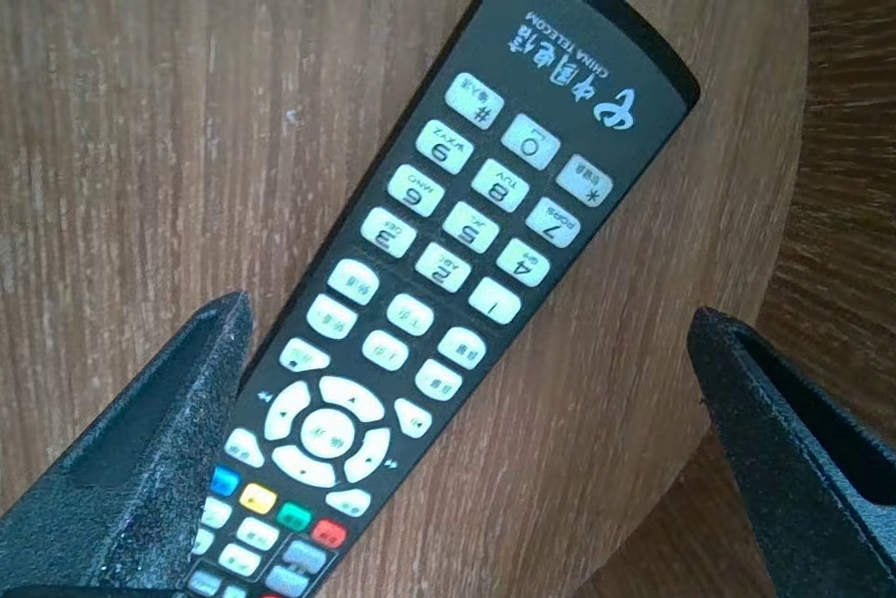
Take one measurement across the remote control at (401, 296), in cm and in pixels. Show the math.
Real span ~ 4.7 cm
Edge pixels: (327, 239), (490, 365)
Apparent span = sqrt((490 - 327)**2 + (365 - 239)**2) = 206 px
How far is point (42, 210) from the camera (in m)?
0.142
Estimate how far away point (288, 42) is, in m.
0.133
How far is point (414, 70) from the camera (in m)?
0.135
